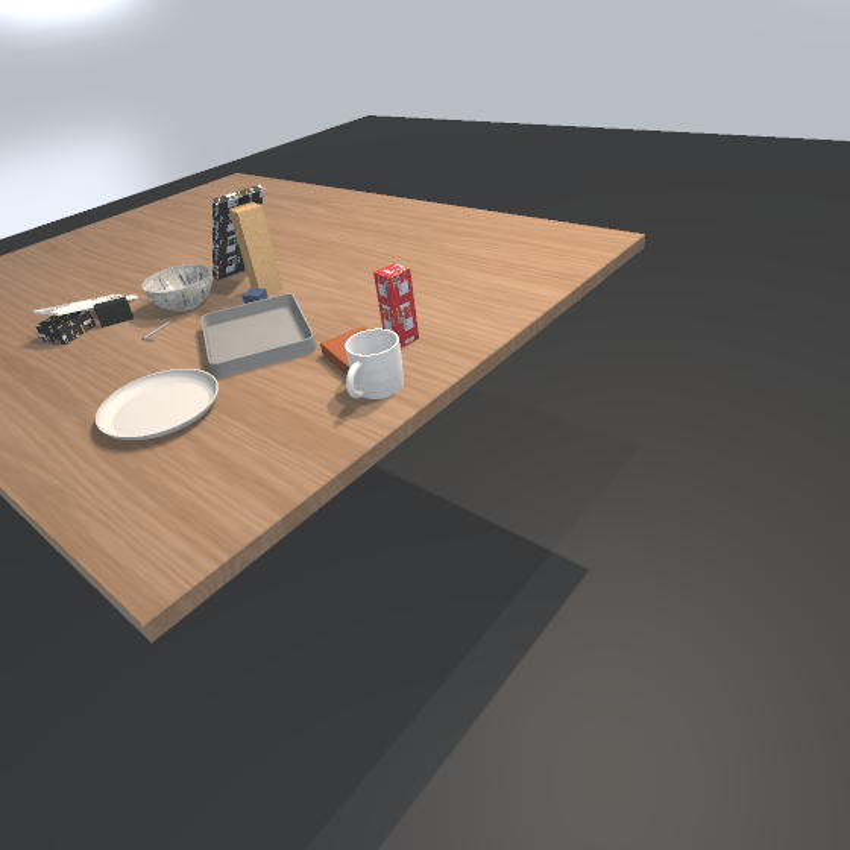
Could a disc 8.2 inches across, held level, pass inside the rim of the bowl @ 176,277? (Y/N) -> N
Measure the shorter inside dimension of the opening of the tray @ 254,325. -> 6.4 inches
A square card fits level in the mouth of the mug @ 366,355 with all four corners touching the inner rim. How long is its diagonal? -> 2.8 inches
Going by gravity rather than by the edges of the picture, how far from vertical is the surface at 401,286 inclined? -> 0 degrees
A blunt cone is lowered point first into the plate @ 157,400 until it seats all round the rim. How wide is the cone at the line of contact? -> 6.7 inches
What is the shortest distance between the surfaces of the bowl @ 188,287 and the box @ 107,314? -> 1.4 inches
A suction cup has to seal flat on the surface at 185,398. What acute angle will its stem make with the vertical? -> 0 degrees
